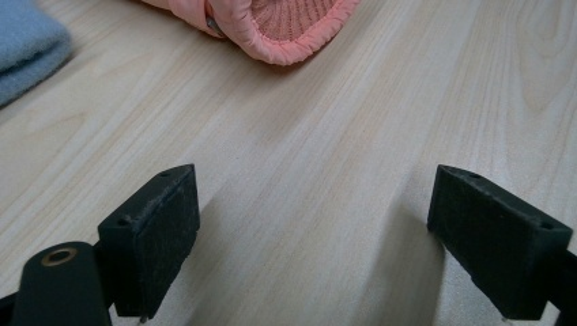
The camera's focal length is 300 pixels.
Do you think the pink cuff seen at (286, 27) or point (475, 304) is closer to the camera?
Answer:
I'd say point (475, 304).
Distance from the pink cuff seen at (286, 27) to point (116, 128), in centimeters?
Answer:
My estimate is 8.1 cm.
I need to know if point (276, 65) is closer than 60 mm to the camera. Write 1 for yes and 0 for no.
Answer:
0
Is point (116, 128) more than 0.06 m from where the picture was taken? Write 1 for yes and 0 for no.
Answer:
1
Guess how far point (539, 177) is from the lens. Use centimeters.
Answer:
Point (539, 177) sits about 11.3 cm away.
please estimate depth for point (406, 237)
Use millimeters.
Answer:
Depth: 102 mm.
